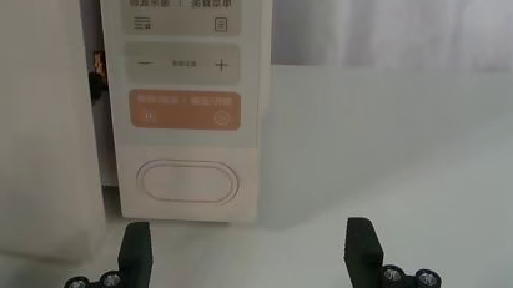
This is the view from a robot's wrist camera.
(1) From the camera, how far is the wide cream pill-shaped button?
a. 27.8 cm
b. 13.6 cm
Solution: a.
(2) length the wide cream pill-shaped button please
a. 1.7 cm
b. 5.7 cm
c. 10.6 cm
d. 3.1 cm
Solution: b.
